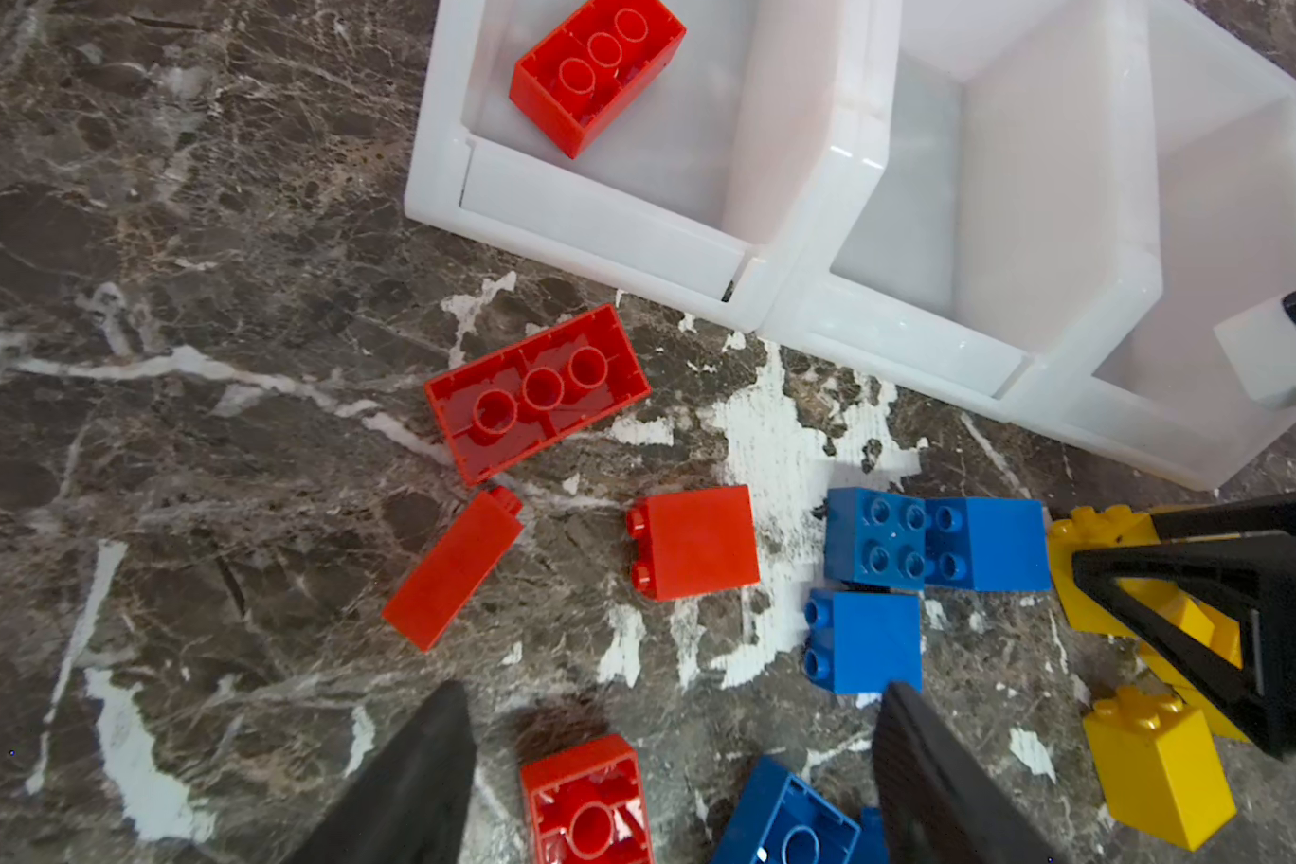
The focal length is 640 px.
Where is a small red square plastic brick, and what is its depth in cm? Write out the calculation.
Location: (594, 64)
Edges: (561, 25), (633, 100)
Span in the image = sqrt((633 - 561)**2 + (100 - 25)**2) = 104 px
True span ~ 3.6 cm
Depth = focal length * true span / span in the image = 640 * 3.6 / 104 = 22.2 cm
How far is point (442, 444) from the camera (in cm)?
20.7
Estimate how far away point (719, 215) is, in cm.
26.3
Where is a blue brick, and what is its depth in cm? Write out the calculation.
Location: (866, 625)
Edges: (806, 641), (920, 641)
Span in the image = 920 - 806 = 114 px
True span ~ 4.3 cm
Depth = focal length * true span / span in the image = 640 * 4.3 / 114 = 24.1 cm
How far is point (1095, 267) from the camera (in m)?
0.233
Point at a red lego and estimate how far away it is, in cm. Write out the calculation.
Location: (550, 385)
Edges: (444, 436), (631, 346)
Span in the image = sqrt((631 - 444)**2 + (436 - 346)**2) = 208 px
True span ~ 6.5 cm
Depth = focal length * true span / span in the image = 640 * 6.5 / 208 = 20.0 cm
